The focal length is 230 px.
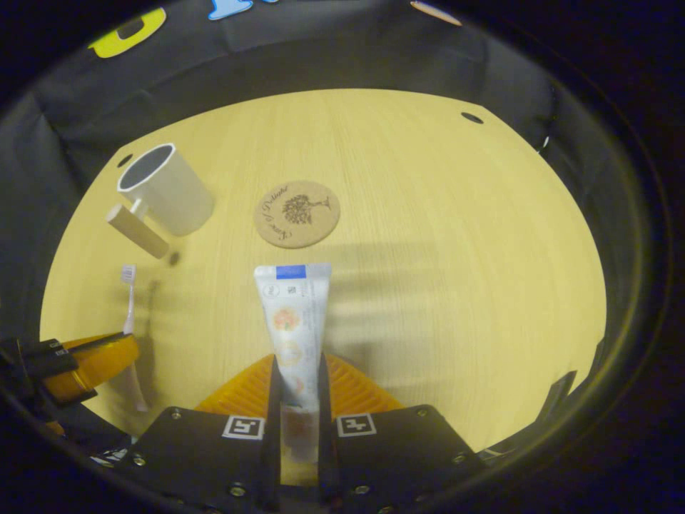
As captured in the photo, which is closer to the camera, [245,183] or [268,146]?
[245,183]

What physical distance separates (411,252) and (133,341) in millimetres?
280

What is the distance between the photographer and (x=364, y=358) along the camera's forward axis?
0.581ft

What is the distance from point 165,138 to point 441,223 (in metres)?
0.621

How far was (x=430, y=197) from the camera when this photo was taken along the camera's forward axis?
0.825 feet

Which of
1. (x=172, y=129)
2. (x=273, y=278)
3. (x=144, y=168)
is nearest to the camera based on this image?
(x=273, y=278)

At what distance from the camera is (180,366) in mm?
161

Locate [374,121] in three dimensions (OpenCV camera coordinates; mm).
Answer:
(67, -262, 330)

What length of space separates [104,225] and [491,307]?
0.599 meters

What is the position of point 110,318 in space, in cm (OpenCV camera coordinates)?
(-29.9, 9.2, 17.5)

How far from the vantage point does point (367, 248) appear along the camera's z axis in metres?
0.222

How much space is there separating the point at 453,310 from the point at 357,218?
0.465ft

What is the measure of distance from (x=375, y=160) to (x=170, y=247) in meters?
0.292

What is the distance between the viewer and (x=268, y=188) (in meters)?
0.260

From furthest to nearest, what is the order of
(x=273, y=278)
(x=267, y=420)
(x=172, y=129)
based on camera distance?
(x=172, y=129), (x=273, y=278), (x=267, y=420)

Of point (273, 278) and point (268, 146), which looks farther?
point (268, 146)

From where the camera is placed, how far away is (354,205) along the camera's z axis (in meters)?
0.246

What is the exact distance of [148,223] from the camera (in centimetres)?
23.1

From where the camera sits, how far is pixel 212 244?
0.224 m

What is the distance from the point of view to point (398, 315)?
0.194 m

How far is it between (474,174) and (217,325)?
0.380 meters

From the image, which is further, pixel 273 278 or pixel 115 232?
pixel 115 232

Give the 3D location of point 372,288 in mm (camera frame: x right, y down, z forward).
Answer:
(27, 31, 205)
